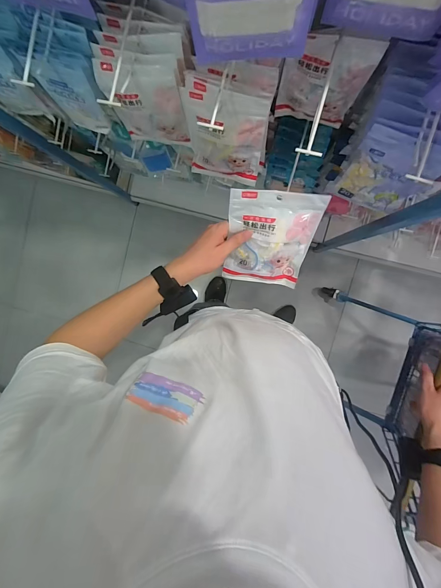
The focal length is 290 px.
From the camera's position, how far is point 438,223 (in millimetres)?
1035

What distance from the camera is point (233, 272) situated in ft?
1.987

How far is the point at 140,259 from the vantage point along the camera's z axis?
1.701 meters

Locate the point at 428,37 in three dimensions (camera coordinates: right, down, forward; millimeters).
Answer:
(280, -345, 390)

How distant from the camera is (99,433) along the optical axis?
9.23 inches

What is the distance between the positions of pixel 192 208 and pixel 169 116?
3.070 ft

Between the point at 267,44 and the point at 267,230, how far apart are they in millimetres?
254

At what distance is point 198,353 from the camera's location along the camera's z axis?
39.3 cm

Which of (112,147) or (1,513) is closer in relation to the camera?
(1,513)

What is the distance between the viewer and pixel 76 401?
27.2cm

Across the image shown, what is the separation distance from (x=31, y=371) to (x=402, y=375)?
122.9 centimetres

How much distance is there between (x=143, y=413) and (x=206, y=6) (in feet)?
1.514

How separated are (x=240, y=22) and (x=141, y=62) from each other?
0.235m

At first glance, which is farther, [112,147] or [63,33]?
[112,147]

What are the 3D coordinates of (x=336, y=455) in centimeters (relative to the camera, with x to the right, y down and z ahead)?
(11.6, 16.1, 28.9)

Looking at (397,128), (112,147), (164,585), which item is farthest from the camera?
(112,147)

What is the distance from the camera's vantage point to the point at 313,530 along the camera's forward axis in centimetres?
19.9

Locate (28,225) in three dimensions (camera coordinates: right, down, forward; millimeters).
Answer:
(-1157, -411, 1742)

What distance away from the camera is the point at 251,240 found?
0.536 m

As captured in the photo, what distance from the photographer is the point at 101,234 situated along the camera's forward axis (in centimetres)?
171.9

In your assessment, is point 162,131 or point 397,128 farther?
point 162,131

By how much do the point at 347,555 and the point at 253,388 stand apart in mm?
152

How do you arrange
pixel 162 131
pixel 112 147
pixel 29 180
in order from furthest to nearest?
pixel 29 180 → pixel 112 147 → pixel 162 131
